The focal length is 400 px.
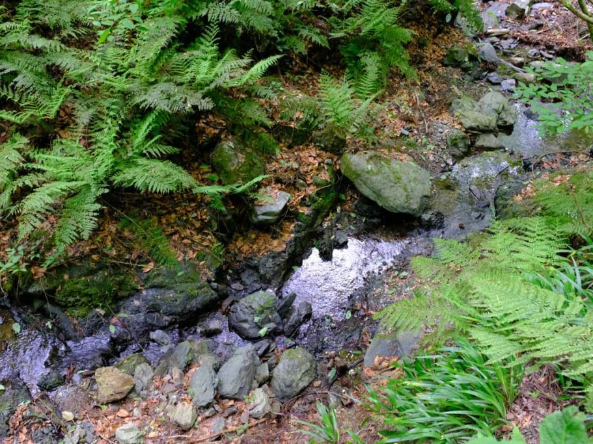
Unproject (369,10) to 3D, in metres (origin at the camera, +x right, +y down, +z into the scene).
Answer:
(1.08, -3.11, 5.88)

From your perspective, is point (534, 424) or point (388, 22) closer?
point (534, 424)

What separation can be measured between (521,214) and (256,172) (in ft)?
9.79

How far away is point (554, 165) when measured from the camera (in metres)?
5.41

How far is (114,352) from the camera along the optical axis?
3907 mm

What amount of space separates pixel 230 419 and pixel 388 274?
2314 millimetres

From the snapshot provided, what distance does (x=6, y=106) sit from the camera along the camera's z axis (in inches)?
167

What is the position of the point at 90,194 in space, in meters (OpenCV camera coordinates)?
(-1.92, -0.25, 3.81)

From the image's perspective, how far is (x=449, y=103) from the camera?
6.57 metres

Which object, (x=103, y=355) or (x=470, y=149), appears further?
(x=470, y=149)

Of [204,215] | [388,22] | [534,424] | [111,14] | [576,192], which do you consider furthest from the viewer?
[388,22]

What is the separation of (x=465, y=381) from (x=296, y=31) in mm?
4977

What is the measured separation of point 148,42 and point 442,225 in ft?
13.1

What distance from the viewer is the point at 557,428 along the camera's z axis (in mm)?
913

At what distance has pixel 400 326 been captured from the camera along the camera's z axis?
3413 millimetres

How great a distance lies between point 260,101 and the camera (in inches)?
205

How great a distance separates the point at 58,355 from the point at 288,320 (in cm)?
216

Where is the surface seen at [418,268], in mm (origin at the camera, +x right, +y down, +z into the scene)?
(938, 355, 3064)

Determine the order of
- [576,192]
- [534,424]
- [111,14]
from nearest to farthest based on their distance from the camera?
1. [534,424]
2. [111,14]
3. [576,192]

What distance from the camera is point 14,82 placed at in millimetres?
4285

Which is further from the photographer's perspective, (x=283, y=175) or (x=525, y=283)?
(x=283, y=175)

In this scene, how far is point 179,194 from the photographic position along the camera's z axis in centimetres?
450

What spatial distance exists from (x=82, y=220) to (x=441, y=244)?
3153 millimetres
